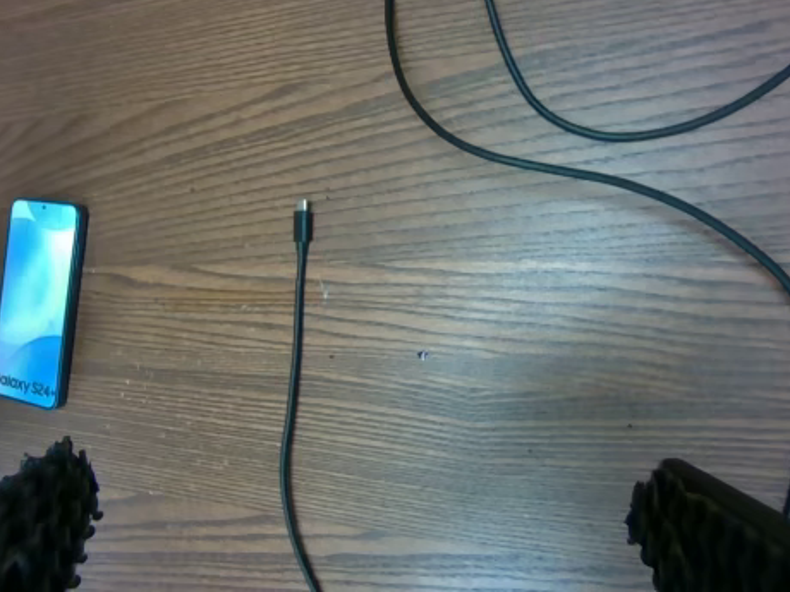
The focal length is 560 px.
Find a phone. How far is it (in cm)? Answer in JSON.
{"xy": [47, 232], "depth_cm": 42.4}
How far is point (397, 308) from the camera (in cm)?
33.7
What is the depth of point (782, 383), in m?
0.269
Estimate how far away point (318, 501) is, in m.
0.349
